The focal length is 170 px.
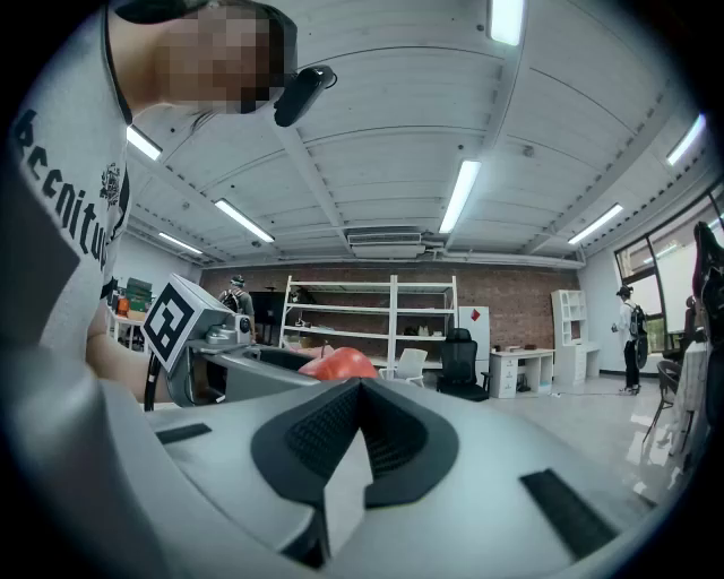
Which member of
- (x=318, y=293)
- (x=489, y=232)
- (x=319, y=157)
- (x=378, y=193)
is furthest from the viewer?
(x=318, y=293)

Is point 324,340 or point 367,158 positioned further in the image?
point 324,340

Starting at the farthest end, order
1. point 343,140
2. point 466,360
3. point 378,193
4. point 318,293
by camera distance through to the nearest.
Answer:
1. point 318,293
2. point 378,193
3. point 466,360
4. point 343,140

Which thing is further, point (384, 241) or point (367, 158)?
point (384, 241)

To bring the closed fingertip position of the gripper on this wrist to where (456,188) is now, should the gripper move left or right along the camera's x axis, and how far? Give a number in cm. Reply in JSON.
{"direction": "right", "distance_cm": 82.9}

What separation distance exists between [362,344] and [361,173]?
2421 mm

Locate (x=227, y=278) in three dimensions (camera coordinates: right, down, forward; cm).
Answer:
(-358.4, -26.0, 389.0)

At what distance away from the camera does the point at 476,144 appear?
1.076 m

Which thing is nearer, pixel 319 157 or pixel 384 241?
pixel 319 157

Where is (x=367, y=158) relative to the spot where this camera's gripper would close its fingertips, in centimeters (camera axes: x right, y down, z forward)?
(4.9, -131.0, 132.9)

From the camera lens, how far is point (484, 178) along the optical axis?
1410mm

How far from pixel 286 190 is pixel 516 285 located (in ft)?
12.882

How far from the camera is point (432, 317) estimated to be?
257.2cm

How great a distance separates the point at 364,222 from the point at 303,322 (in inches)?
73.30

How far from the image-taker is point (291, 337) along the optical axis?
248.7 centimetres

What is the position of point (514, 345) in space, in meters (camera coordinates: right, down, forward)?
(2.527, 0.953, 2.246)

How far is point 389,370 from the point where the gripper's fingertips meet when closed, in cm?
226.8

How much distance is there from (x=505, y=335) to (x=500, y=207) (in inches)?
78.98

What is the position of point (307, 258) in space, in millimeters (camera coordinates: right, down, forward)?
(-1133, -614, 3384)

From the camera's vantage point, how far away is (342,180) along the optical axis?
1.726 meters

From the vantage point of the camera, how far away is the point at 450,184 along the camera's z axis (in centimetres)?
161.3

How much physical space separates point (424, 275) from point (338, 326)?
173.9 centimetres

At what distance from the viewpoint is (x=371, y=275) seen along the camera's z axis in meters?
3.098

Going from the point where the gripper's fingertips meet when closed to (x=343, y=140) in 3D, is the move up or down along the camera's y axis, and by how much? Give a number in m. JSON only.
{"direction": "up", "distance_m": 1.367}

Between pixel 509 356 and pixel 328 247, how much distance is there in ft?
11.728

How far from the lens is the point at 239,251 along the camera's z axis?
367.1 cm

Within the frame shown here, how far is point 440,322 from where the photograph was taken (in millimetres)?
2518
